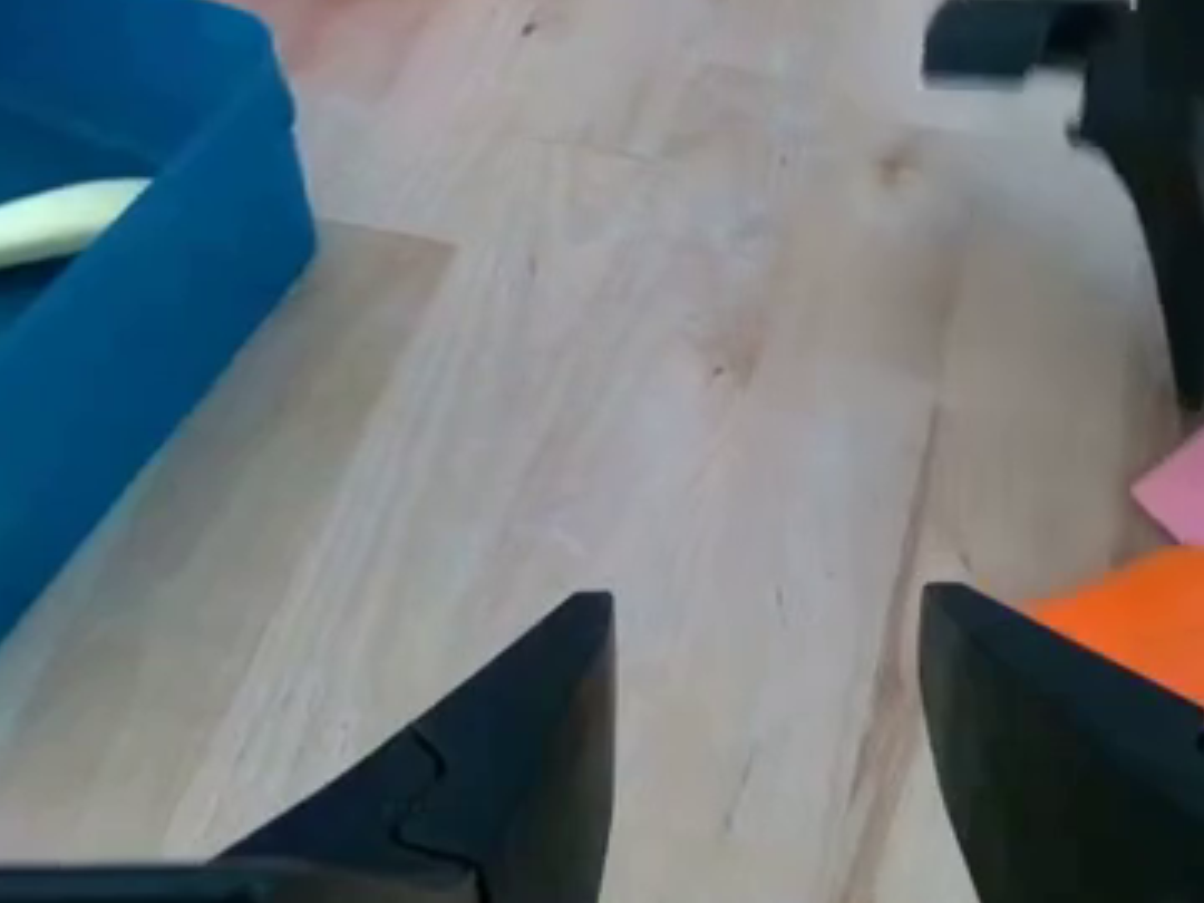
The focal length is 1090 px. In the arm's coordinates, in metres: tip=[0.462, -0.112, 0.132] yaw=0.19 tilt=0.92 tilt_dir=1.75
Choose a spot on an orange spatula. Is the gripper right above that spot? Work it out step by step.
Orange spatula: at (1195, 613)
Where the gripper would land: (703, 883)
Gap right in the image ≈ 0.115 m
Gap up in the image ≈ 0.056 m
Image right, in the arm's axes = (cos(yaw), sin(yaw)) = (cos(0.19), sin(0.19)) = (0.982, 0.189)
Image up, in the arm's axes = (-sin(yaw), cos(yaw)) = (-0.189, 0.982)
Move = gap right × image right + gap up × image up = 0.115 × (0.982, 0.189) + 0.056 × (-0.189, 0.982) = (0.102, 0.077) m
Goal = tip + move = (0.462, -0.112) + (0.102, 0.077) = (0.564, -0.035) m
Length of the move = √(0.102² + 0.077²) = 0.128 m
Lined up (within 0.02 m)? 0.128 ≥ 0.02, so no
